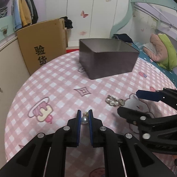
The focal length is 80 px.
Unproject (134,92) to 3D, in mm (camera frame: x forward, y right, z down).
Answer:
(178, 109, 8)

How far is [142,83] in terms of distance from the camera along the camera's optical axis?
20.3 cm

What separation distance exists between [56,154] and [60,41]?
0.80 m

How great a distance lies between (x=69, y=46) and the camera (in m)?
1.09

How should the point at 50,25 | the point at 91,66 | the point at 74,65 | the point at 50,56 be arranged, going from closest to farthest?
1. the point at 91,66
2. the point at 74,65
3. the point at 50,25
4. the point at 50,56

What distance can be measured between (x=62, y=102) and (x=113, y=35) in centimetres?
151.9

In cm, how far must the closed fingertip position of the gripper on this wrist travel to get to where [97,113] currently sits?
2.4

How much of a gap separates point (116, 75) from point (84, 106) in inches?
4.88

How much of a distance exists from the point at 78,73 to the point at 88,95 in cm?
6.9

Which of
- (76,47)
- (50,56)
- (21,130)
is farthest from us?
(76,47)

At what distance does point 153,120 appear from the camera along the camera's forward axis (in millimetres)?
71

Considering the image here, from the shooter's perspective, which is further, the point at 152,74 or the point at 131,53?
the point at 152,74

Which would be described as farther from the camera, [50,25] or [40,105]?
[50,25]

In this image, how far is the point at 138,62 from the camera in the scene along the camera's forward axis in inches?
11.09

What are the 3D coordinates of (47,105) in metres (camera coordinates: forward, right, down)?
(0.141, -0.075, 0.032)

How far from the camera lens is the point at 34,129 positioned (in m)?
0.11

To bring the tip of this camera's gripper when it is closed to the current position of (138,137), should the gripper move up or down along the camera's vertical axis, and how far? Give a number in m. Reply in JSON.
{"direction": "down", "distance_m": 0.045}

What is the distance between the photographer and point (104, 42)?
8.98 inches

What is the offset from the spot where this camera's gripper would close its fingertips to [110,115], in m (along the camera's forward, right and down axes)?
(0.009, 0.043, 0.008)

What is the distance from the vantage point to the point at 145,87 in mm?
192

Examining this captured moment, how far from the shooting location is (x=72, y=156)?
0.292 feet

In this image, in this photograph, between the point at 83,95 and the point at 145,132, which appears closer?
the point at 145,132

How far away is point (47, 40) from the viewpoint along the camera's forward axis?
60.2 centimetres

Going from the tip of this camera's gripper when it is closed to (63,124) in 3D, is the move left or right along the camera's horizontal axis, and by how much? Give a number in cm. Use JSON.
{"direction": "left", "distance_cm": 3.6}

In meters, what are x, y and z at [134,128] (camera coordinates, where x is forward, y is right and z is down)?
(0.122, 0.083, 0.069)

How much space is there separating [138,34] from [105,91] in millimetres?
1915

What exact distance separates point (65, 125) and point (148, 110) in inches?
6.80
